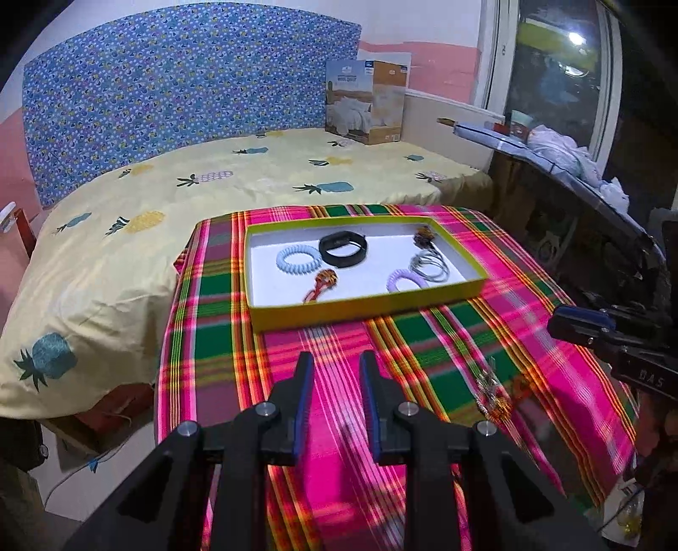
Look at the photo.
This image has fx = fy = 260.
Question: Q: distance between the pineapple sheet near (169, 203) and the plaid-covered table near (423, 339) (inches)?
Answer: 27.8 inches

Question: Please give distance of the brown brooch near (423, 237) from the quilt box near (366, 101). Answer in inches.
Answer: 47.6 inches

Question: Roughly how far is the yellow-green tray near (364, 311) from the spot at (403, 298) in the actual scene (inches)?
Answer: 1.6 inches

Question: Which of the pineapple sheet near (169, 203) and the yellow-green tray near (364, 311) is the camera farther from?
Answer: the pineapple sheet

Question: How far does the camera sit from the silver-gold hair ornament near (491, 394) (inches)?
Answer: 7.9 inches

